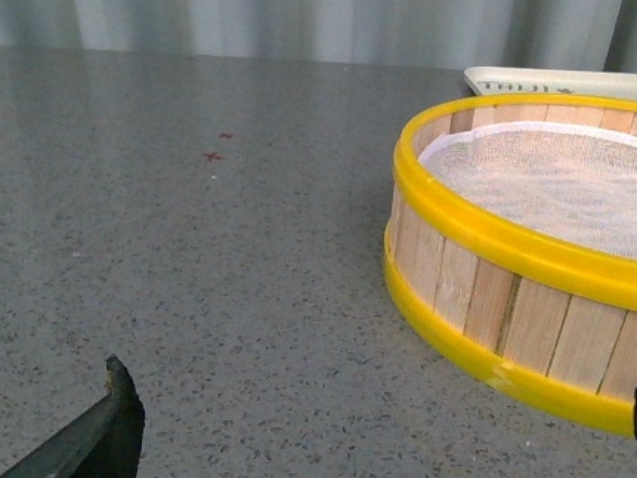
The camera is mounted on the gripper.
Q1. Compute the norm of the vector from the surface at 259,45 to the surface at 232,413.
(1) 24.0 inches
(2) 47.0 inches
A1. (1)

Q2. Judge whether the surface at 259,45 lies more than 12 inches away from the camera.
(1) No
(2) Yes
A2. (2)

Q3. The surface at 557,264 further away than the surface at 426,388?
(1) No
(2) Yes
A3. (1)

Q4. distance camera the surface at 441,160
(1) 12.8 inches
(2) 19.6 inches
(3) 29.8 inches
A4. (1)

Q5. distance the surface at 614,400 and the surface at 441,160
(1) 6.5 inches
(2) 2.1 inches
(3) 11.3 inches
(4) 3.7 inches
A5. (1)

